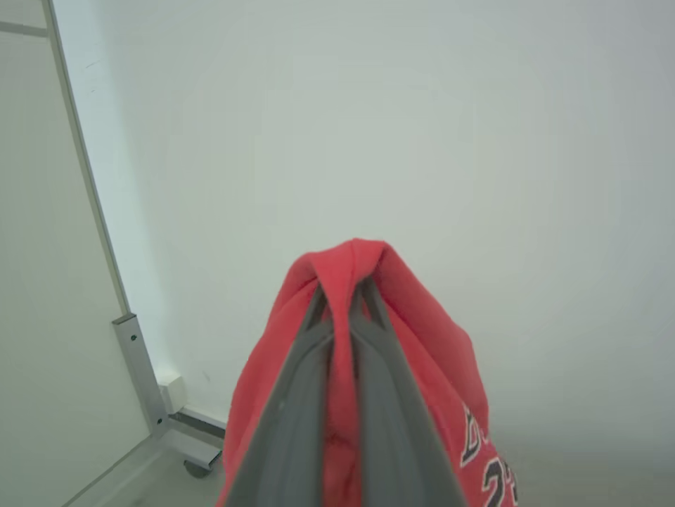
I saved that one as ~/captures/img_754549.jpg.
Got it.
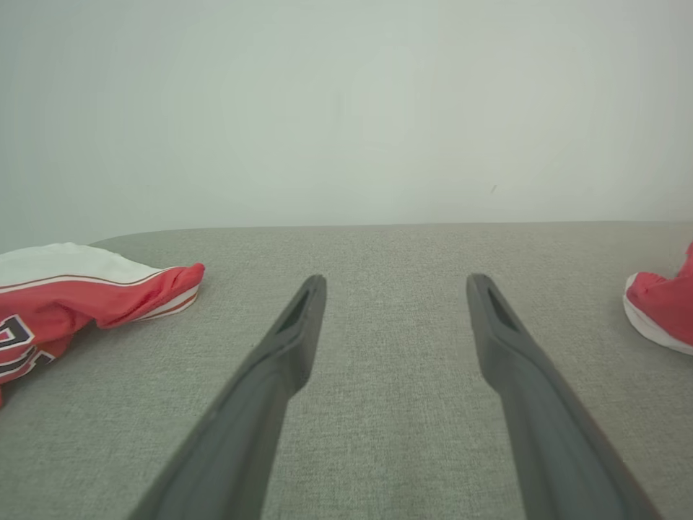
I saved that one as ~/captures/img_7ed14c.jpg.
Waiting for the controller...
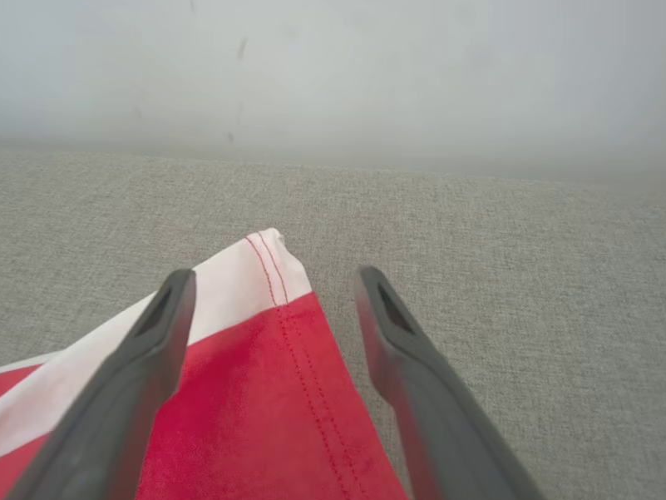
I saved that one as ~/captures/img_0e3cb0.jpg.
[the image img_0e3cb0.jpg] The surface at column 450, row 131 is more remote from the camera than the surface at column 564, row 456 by 22.0 centimeters.
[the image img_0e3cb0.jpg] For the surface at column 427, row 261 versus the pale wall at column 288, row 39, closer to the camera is the surface at column 427, row 261.
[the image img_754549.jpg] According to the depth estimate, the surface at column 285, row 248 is 59.3 centimeters from the camera.
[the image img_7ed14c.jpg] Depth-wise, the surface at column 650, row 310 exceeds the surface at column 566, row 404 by 16.2 centimeters.
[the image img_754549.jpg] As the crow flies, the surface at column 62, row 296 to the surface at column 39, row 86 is 36.9 centimeters.
